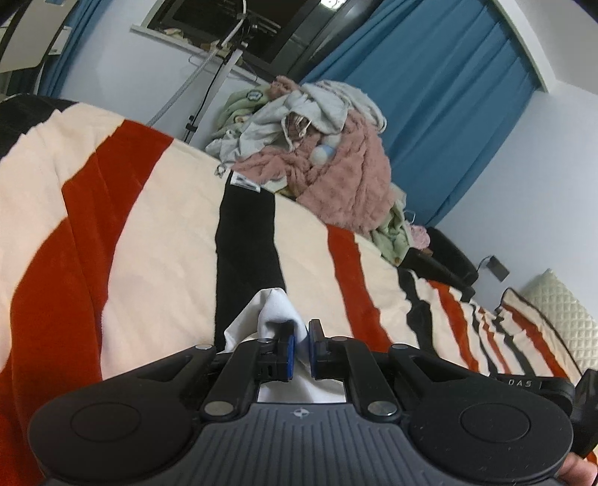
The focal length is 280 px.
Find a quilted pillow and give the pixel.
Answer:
[560, 318]

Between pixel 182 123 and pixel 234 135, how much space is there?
354 mm

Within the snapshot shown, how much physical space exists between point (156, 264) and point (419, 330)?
0.47 m

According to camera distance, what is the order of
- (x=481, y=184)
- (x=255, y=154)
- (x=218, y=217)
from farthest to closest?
1. (x=481, y=184)
2. (x=255, y=154)
3. (x=218, y=217)

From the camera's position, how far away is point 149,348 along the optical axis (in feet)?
0.55

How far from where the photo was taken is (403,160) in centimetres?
166.0

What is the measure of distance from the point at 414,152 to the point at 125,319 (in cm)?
186.6

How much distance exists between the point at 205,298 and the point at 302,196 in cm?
81.8

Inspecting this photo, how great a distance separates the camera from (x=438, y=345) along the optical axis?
51.6cm

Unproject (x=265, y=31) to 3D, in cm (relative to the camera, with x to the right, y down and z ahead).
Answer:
(-20.5, -131.6, 120.3)

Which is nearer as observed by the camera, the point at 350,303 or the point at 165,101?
the point at 350,303

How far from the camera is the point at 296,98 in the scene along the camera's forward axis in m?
0.99

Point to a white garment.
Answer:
(274, 308)

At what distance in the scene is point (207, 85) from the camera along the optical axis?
108.5 cm

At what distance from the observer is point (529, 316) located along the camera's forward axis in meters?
1.00

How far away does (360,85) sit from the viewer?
132.2cm

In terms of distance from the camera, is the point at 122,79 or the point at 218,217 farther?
the point at 122,79

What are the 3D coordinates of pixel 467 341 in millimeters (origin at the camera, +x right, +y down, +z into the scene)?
(436, 216, 614)

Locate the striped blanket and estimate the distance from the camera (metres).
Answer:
(156, 238), 0.251 metres

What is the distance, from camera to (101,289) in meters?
0.17
